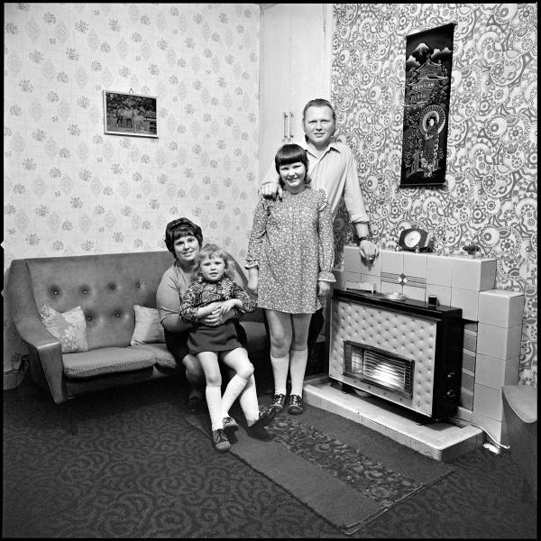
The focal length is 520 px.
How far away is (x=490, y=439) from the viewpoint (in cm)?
251

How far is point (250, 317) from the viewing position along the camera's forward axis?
3516mm

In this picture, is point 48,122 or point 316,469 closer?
point 316,469

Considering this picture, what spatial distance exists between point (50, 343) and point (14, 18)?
195cm

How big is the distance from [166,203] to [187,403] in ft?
4.69

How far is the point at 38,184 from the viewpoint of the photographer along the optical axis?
318cm

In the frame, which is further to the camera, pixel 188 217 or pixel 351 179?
pixel 188 217

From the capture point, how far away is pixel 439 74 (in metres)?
2.84

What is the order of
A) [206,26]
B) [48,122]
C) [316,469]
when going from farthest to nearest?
[206,26], [48,122], [316,469]

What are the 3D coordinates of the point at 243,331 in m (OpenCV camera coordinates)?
(-0.15, 0.34, 2.90)

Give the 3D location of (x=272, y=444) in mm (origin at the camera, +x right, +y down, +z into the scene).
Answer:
(11, 834, 2494)

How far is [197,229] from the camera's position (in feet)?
9.73

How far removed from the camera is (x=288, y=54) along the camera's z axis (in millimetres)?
3748

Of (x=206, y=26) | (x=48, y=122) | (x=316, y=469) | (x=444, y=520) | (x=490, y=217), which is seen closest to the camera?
(x=444, y=520)

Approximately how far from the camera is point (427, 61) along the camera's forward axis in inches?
114

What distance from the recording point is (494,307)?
249 centimetres

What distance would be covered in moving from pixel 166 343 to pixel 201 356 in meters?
0.34

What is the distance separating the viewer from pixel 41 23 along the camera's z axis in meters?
3.12

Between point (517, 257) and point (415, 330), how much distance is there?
24.1 inches

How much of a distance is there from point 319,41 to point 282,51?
36cm

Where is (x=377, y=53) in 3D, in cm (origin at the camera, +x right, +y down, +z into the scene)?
(65, -133, 319)

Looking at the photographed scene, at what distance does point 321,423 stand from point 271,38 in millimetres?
2795

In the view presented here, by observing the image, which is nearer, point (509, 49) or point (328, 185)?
point (509, 49)
